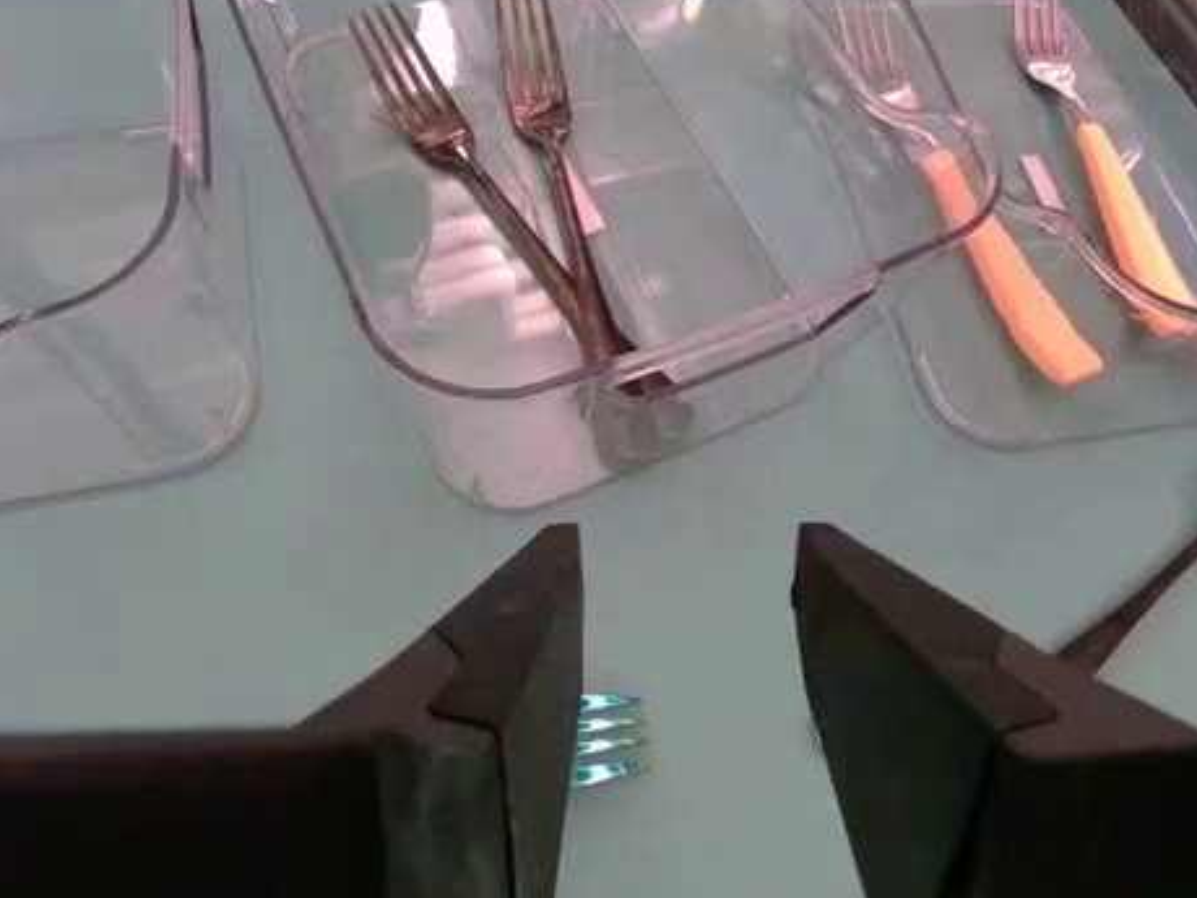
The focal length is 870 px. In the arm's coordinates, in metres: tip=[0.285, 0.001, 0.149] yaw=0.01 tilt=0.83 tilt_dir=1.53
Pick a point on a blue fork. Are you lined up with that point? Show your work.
Blue fork: pixel (605, 735)
Going straight down, the gripper lands at: (625, 737)
Offset right in the picture ≈ -0.006 m
Offset up in the picture ≈ 0.001 m
Picture right, in the arm's axes = (cos(yaw), sin(yaw)) = (cos(0.01), sin(0.01)) = (1.000, 0.010)
Picture up, in the arm's axes = (-sin(yaw), cos(yaw)) = (-0.010, 1.000)
Move = offset right * picture right + offset up * picture up = -0.006 * (1.000, 0.010) + 0.001 * (-0.010, 1.000) = (-0.006, 0.001) m
Goal = tip + move = (0.285, 0.001) + (-0.006, 0.001) = (0.279, 0.002) m
Length of the move = sqrt((-0.006)^2 + 0.001^2) = 0.006 m
Lined up (within 0.02 m)? 0.006 < 0.02, so yes
